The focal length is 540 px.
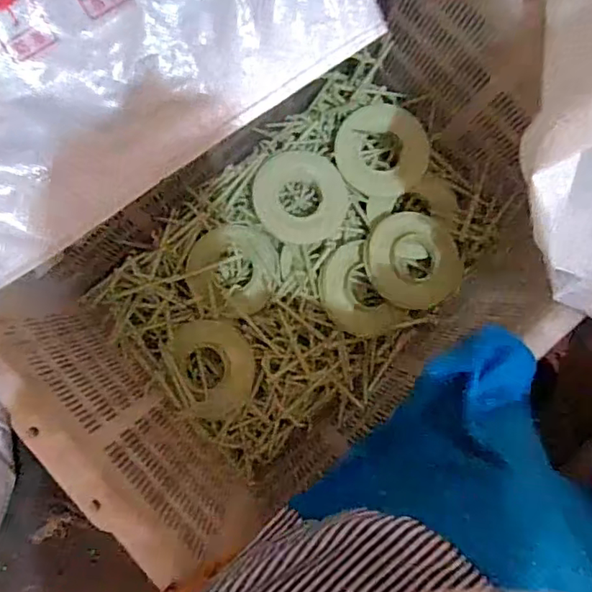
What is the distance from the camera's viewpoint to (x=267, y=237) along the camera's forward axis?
76.6 cm

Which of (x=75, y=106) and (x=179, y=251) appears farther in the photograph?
(x=179, y=251)

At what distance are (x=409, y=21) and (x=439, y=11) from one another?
1.72 inches

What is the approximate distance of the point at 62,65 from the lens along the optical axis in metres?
0.483

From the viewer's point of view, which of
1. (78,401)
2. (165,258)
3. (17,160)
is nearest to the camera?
(17,160)

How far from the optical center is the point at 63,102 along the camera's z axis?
0.491 metres

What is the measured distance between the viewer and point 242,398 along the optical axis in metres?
0.743

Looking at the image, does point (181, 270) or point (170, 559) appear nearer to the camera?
point (170, 559)

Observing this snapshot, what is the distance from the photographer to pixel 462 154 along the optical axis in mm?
748

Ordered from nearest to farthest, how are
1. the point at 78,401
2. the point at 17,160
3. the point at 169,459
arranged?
the point at 17,160
the point at 78,401
the point at 169,459

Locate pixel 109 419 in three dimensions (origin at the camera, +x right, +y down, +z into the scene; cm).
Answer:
(-20.7, 13.7, 59.8)

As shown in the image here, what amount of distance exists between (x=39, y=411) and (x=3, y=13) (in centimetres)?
36.2

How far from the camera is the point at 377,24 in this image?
1.873 ft

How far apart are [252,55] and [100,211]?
22.6 centimetres

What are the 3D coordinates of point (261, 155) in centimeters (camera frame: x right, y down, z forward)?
(-4.9, -19.8, 74.4)

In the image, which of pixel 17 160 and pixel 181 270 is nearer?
pixel 17 160

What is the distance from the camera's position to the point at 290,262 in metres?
0.754

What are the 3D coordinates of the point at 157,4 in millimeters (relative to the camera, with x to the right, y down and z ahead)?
(-133, -280, 496)

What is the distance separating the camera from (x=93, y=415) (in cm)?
57.5

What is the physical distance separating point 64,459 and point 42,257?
0.192 meters

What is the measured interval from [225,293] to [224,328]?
1.87 inches

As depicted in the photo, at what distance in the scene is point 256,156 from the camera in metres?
0.741

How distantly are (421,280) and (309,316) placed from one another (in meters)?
0.162
